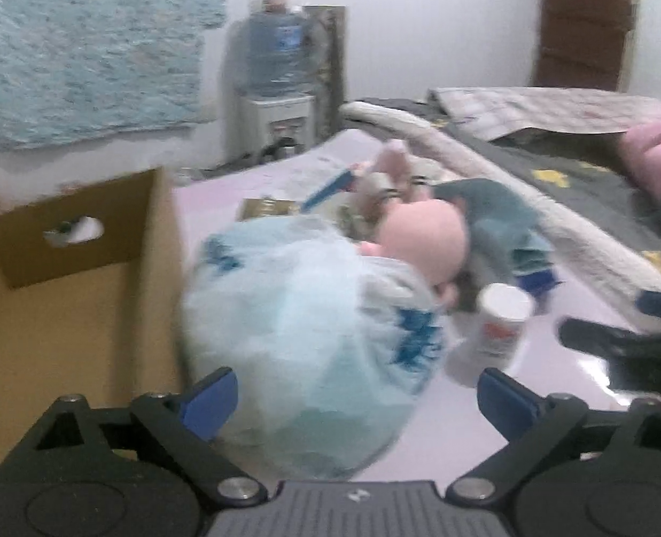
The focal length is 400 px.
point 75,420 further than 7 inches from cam No.
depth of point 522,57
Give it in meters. 2.488 meters.
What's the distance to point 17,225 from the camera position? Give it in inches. 15.2 inches.
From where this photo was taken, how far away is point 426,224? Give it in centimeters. 37.4 centimeters.
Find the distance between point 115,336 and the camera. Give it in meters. 0.363 meters.
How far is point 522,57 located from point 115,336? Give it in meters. 3.182 meters.
